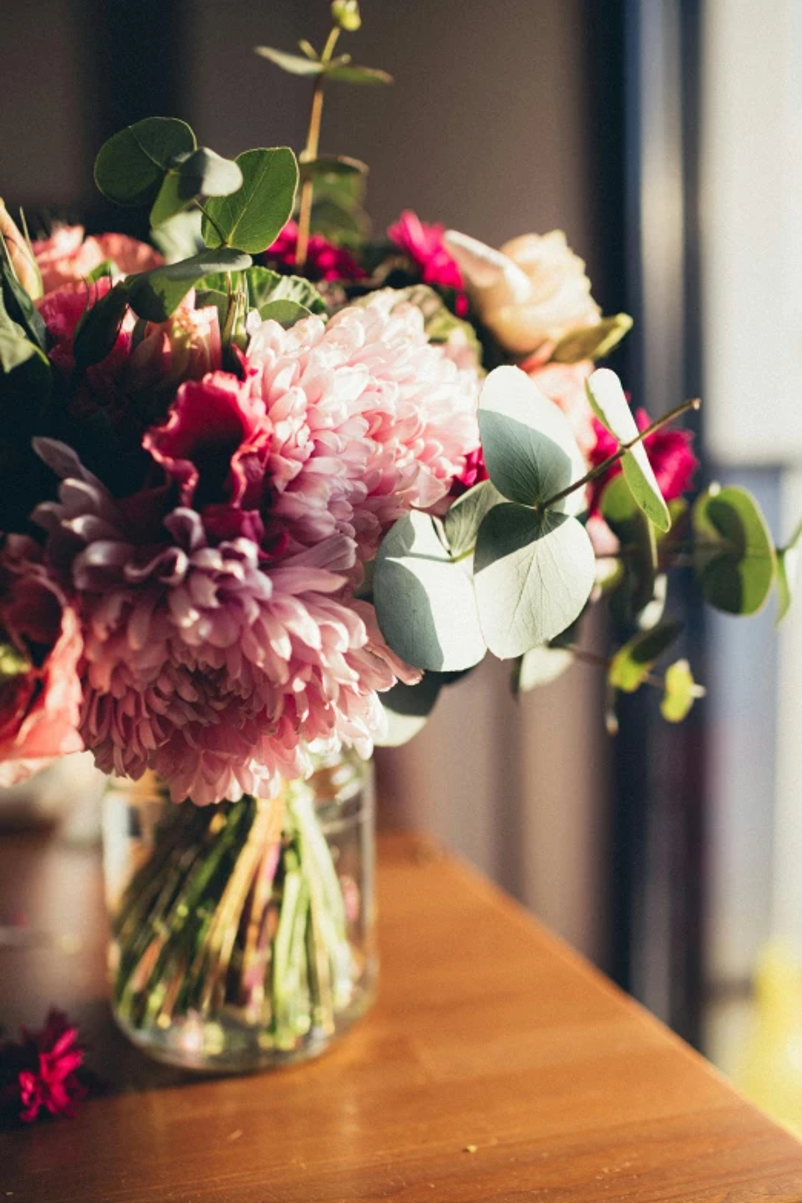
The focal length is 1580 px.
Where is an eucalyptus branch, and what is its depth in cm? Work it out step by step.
Pixel: (311, 155)
Endpoints: (298, 269), (335, 26)
Apparent size = √((335 - 298)² + (269 - 26)²) = 246 px
True size ≈ 9.6 cm
Depth = focal length · true size / apparent size = 1580 · 9.6 / 246 = 61.7 cm
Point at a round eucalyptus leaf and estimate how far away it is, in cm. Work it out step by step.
Pixel: (426, 598)
Endpoints: (398, 521), (452, 670)
Apparent size = √((452 - 398)² + (670 - 521)²) = 158 px
True size ≈ 4.9 cm
Depth = focal length · true size / apparent size = 1580 · 4.9 / 158 = 49.0 cm
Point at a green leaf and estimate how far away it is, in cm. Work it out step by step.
Pixel: (627, 435)
Endpoints: (596, 369), (664, 529)
Apparent size = √((664 - 596)² + (529 - 369)²) = 174 px
True size ≈ 5.4 cm
Depth = focal length · true size / apparent size = 1580 · 5.4 / 174 = 49.0 cm
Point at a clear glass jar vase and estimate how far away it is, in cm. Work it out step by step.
Pixel: (241, 917)
Endpoints: (165, 1059), (328, 758)
Apparent size = √((328 - 165)² + (1059 - 758)²) = 342 px
True size ≈ 13.9 cm
Depth = focal length · true size / apparent size = 1580 · 13.9 / 342 = 64.2 cm
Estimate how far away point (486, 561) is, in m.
0.50
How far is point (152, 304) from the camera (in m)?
0.48
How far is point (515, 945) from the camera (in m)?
0.79
